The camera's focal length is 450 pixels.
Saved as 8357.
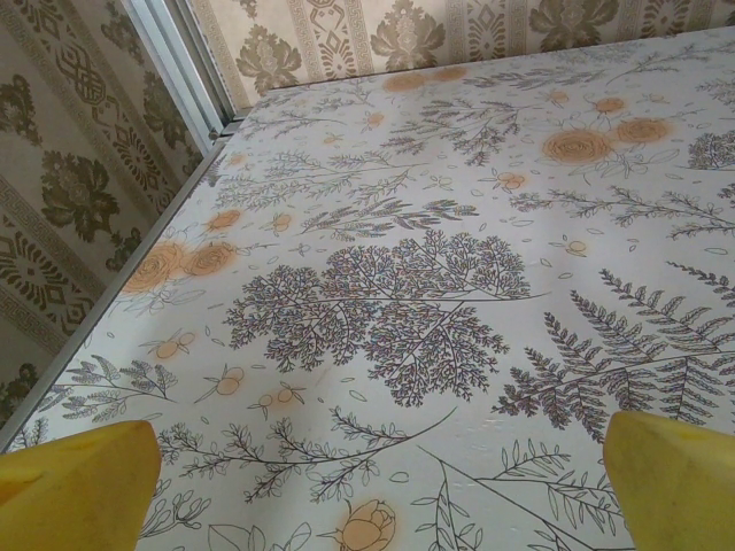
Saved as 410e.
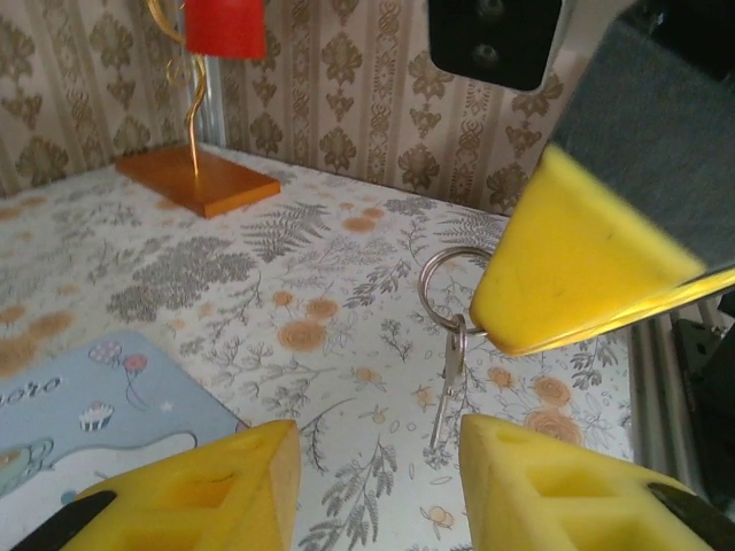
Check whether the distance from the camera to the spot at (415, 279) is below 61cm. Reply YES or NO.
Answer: YES
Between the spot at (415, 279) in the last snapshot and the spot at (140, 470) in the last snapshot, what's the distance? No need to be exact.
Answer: About 40cm.
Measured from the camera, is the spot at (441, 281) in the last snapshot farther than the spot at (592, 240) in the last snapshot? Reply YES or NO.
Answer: YES
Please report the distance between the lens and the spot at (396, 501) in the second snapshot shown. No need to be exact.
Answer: I'd estimate 26cm.
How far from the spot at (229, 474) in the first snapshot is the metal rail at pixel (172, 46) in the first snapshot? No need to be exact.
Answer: Best guess: 40cm.
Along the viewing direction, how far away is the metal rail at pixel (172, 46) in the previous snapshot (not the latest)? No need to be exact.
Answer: 41cm from the camera.
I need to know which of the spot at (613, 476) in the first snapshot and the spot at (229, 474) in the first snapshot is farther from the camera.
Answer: The spot at (229, 474) in the first snapshot, by depth.
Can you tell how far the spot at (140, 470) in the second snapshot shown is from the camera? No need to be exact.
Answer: That's 7cm.
